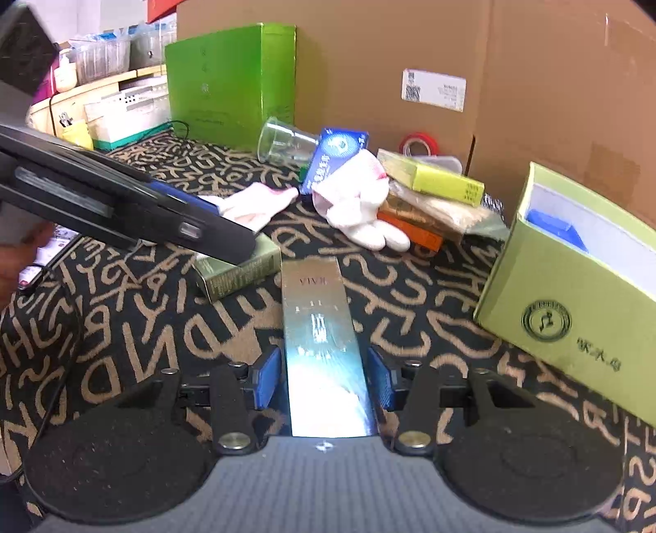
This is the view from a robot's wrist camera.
The camera sees the spot at [219, 340] at a depth of 17.7 centimeters.
The spot at [465, 307] is at a depth of 21.0 centimeters.
The estimated depth of the spot at [127, 361] from the camera is 15.5 centimeters.
The distance from the camera to the spot at [558, 199] is 23.2 centimeters.
Seen from the camera, of the spot at [456, 312] and the spot at [454, 65] the further one is the spot at [454, 65].
From the viewpoint of this photo, the spot at [494, 242] is 28.3 centimeters away.
